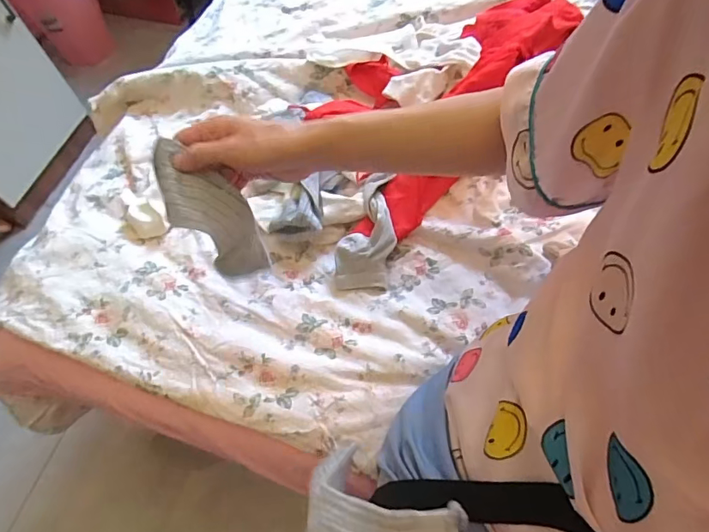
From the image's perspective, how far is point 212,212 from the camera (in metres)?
0.42

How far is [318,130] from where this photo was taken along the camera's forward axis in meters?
0.41

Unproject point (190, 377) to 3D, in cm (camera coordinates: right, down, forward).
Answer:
(-19.6, 13.2, 57.0)

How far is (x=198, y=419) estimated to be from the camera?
0.57 meters

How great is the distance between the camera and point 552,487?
35.4 cm

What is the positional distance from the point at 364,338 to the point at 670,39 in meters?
0.43

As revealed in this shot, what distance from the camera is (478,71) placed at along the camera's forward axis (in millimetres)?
695

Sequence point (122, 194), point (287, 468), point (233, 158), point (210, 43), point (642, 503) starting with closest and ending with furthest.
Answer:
point (642, 503) < point (233, 158) < point (287, 468) < point (122, 194) < point (210, 43)

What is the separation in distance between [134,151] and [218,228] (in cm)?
42.2

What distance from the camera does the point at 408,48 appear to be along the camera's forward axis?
31.89 inches

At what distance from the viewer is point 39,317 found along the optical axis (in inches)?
24.69

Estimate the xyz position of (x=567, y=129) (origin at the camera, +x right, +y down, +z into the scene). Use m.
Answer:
(0.131, -0.084, 0.295)

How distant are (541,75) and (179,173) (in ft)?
1.01

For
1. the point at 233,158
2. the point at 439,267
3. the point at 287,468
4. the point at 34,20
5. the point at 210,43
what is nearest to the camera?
the point at 233,158

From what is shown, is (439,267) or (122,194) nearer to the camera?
(439,267)

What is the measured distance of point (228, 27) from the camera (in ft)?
2.97

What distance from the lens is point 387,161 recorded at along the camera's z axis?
0.44 metres

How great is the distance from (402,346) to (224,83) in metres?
0.52

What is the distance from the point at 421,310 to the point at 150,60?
1756 mm

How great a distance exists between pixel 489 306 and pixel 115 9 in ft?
6.66

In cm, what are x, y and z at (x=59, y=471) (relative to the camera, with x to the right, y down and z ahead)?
(-72.2, 50.3, 117.2)

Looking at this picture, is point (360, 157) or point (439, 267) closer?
point (360, 157)

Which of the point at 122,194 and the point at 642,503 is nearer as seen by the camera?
the point at 642,503
